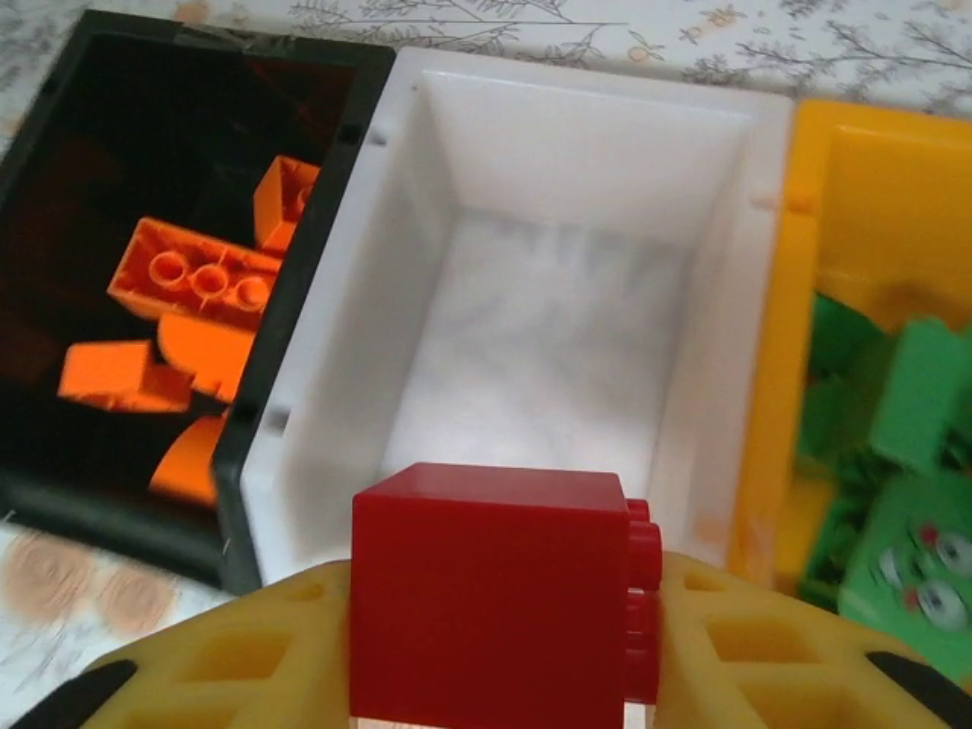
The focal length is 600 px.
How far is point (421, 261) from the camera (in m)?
0.220
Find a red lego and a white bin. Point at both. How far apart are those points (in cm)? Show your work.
Red lego: pixel (504, 583), depth ≈ 7.2 cm
White bin: pixel (538, 289), depth ≈ 24.1 cm
Difference in the image plane ≈ 6.0 cm
Depth difference = 24.1 - 7.2 = 16.9 cm
Distance = √(difference in the image plane² + depth difference²) = √(6.0² + 16.9²) = 17.9 cm
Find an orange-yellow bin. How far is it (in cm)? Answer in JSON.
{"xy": [875, 224], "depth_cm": 18.5}
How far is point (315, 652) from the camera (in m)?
0.065
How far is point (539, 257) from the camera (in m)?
0.245
